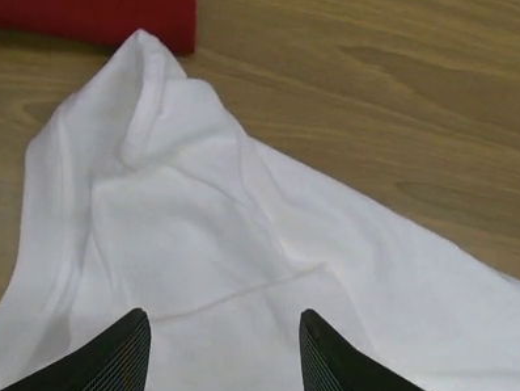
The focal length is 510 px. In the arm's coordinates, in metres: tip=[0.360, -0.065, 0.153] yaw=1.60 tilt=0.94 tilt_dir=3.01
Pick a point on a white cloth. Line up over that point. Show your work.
White cloth: pixel (159, 210)
Spot straight below the gripper: (179, 304)
Offset right in the picture ~ -0.012 m
Offset up in the picture ~ 0.049 m
Picture right, in the arm's axes = (cos(yaw), sin(yaw)) = (cos(1.60), sin(1.60)) = (-0.029, 1.000)
Picture up, in the arm's axes = (-sin(yaw), cos(yaw)) = (-1.000, -0.029)
Move = offset right * picture right + offset up * picture up = -0.012 * (-0.029, 1.000) + 0.049 * (-1.000, -0.029) = (-0.049, -0.013) m
Goal = tip + move = (0.360, -0.065) + (-0.049, -0.013) = (0.311, -0.078) m
Distance to move = sqrt((-0.049)**2 + (-0.013)**2) = 0.051 m
Lined up before the move (within 0.02 m)? 0.051 >= 0.02, so no
